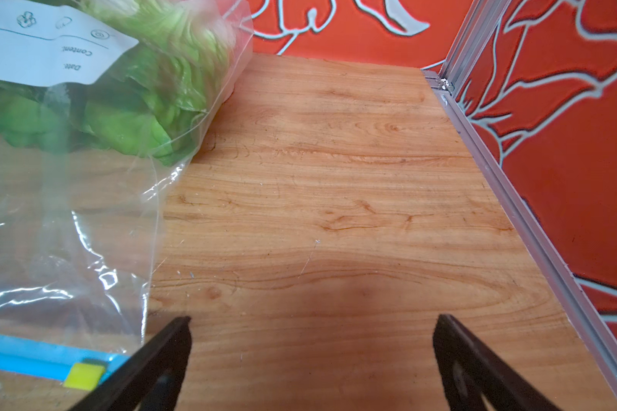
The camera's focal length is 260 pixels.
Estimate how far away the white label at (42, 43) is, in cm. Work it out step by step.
Physical size ~ 5.4 cm
Edges: (36, 85), (49, 5)
Apparent size = sqrt((49 - 36)**2 + (85 - 5)**2) = 81 px
Depth = focal length * physical size / apparent size = 260 * 5.4 / 81 = 17.3 cm
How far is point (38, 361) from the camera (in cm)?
14.1
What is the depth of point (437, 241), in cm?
22.0
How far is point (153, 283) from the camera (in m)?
0.173
